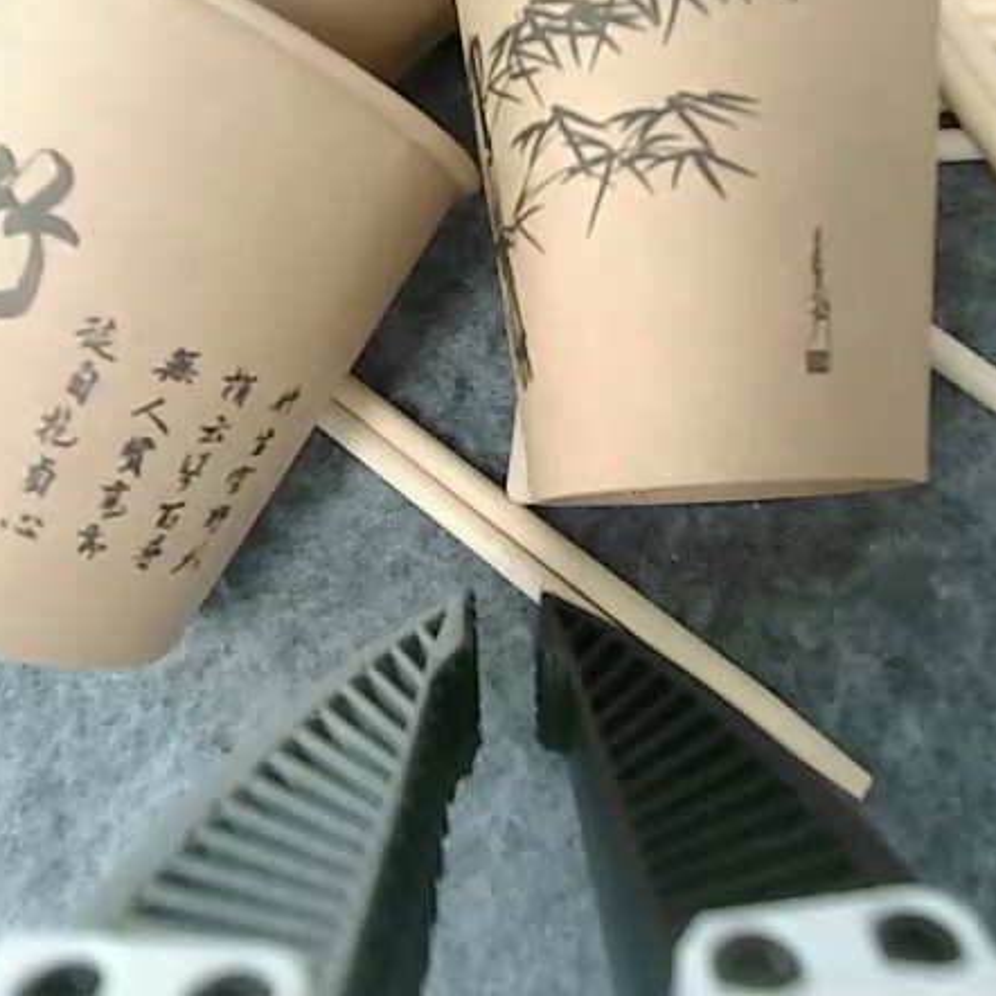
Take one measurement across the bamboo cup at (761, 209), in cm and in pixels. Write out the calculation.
Actual size ≈ 5.7 cm
Edges: (490, 209), (934, 209)
Size in the image = 934 - 490 = 444 px
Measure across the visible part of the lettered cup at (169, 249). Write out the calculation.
Actual size ≈ 8.8 cm
Edges: (32, 661), (252, 2)
Size in the image = √((252 - 32)² + (661 - 2)²) = 695 px
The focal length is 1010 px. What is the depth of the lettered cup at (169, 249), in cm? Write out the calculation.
Depth = focal length × actual size / size in the image = 1010 × 8.8 / 695 = 12.8 cm
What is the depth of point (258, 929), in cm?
7.8
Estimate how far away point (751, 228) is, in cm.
11.5
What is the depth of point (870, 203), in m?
0.118
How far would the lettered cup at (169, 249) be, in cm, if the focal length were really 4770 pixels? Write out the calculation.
Depth = focal length × actual size / size in the image = 4770 × 8.8 / 695 = 60.4 cm
